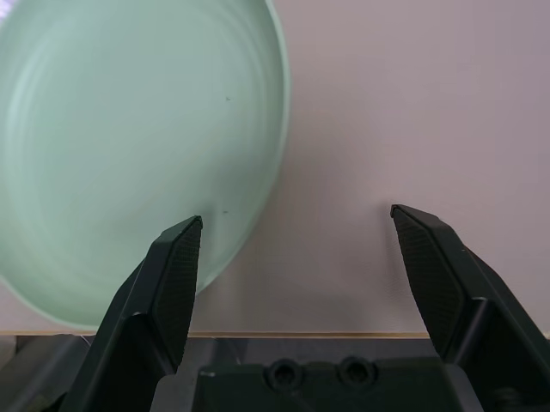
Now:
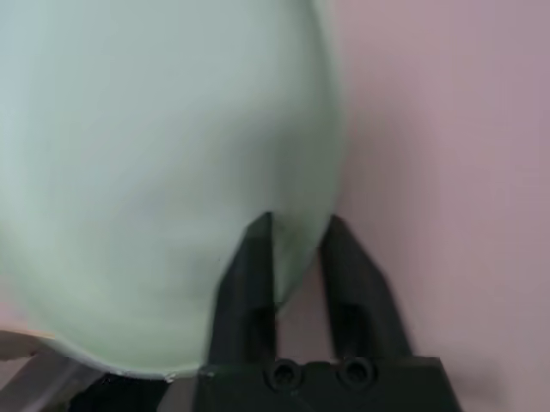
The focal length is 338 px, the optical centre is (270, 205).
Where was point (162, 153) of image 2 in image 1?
[122, 152]
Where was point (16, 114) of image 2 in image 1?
out of view
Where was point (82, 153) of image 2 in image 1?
[46, 157]
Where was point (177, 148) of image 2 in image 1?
[135, 147]
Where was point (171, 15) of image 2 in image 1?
[125, 34]
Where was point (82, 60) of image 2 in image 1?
[44, 74]
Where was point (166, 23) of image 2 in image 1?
[120, 41]
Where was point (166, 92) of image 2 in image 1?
[123, 99]
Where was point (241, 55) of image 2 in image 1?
[186, 67]
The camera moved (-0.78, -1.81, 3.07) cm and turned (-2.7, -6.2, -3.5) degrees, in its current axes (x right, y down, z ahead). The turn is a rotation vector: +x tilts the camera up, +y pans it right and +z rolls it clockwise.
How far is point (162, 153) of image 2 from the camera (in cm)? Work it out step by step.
In image 1: (122, 152)
Lens distortion: small
With the camera's turn undone = (122, 152) rotated by (2.7, 6.2, 3.5) degrees = (166, 130)
Parallax in y = 130 − 153 = -23 px
Pixels from centre = 130 − 205 = -75 px
Depth = (focal length × move down − pixels from centre × move ahead) / parallax = (338 × (-1.81) − (-75) × 3.07) / (-23) = (-611.78 − (-230.25)) / (-23) = -381.53 / (-23) = 16.6 cm
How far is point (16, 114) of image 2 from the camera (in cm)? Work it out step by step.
In image 1: out of view, so can't triangulate
Depth by eye ≈ 19.8 cm
